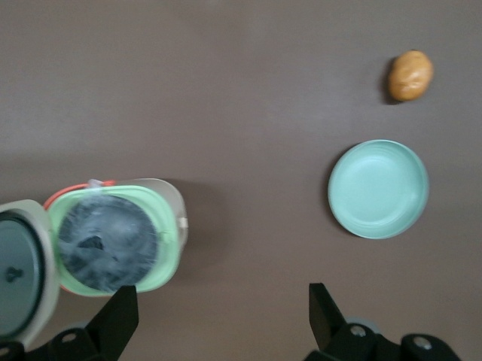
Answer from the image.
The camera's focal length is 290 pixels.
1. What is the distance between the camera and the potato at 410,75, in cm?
It's about 51.8 cm away.
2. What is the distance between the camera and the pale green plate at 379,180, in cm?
It's about 58.0 cm away.
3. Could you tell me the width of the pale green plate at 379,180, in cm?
It measures about 20.1 cm.
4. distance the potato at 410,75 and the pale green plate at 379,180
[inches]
~7.9 in
